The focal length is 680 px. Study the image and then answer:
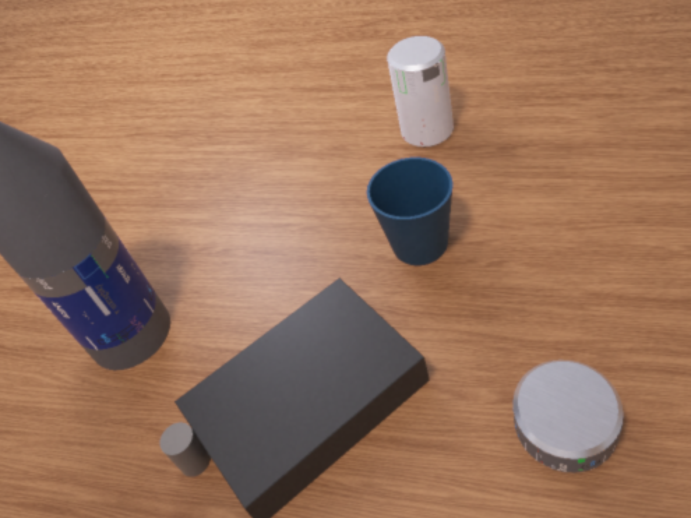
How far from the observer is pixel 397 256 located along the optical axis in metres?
0.72

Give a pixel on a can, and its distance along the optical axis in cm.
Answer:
[422,91], 75.7 cm

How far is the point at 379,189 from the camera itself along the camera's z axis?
2.281 feet

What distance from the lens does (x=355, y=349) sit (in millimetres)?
616

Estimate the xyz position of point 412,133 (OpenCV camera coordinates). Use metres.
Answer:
(0.081, -0.153, 0.812)

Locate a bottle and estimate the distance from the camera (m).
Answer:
[53, 235], 0.564 m

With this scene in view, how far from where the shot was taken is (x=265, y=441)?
0.58 meters

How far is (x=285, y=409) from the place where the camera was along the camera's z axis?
594 millimetres

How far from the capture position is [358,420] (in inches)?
23.06

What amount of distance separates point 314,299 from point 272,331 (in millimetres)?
50

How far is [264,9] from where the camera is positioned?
3.686ft

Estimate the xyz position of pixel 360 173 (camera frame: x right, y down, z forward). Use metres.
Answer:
(0.019, -0.104, 0.821)

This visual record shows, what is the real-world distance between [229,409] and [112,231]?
7.71 inches

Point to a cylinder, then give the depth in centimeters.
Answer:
[184,450], 58.7 centimeters

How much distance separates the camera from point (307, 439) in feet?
1.88
